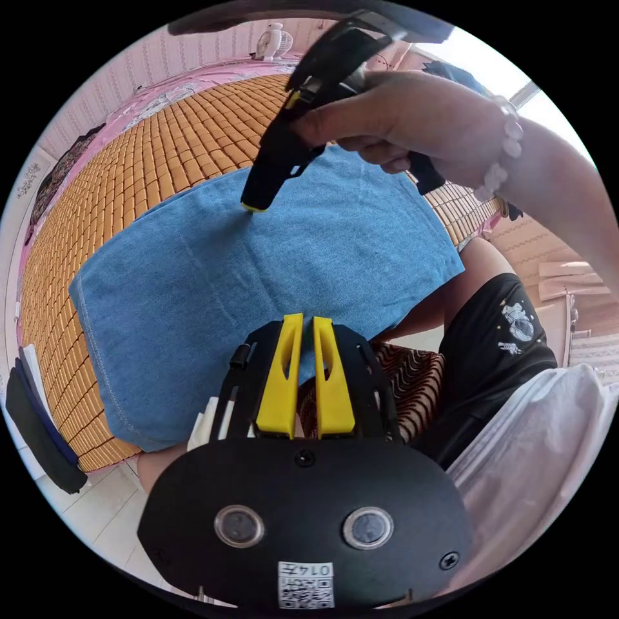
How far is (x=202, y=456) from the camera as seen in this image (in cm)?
4.2

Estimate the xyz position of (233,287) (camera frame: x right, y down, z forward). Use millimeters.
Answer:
(-88, -32, 192)

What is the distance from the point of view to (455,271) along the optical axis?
0.245 metres

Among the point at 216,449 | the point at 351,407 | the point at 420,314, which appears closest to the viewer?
the point at 216,449

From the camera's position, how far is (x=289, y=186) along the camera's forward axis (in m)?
0.218

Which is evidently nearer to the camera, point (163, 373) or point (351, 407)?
point (351, 407)

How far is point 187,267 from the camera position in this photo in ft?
0.612

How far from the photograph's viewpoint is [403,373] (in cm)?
31.6

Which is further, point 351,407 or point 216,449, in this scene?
point 351,407

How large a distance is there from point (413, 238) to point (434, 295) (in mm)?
252

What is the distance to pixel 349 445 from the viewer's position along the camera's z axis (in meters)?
0.048

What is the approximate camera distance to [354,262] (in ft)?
0.702

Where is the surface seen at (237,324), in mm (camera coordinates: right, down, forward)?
(-80, 9, 188)

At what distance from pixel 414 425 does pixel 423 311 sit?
1.128 ft

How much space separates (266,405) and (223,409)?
18 millimetres

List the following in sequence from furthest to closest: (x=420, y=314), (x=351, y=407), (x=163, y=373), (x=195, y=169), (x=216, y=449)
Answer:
(x=420, y=314), (x=195, y=169), (x=163, y=373), (x=351, y=407), (x=216, y=449)

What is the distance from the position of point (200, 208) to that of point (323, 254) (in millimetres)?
181

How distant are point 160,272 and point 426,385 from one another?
1.386ft

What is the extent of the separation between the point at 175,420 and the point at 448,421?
363 millimetres

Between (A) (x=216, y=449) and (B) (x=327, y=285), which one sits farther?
(B) (x=327, y=285)

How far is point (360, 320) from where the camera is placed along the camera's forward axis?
0.674 ft

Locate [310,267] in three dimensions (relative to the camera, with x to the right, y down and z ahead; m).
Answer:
(-0.001, -0.056, 0.206)

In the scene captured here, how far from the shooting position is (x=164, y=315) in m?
0.176
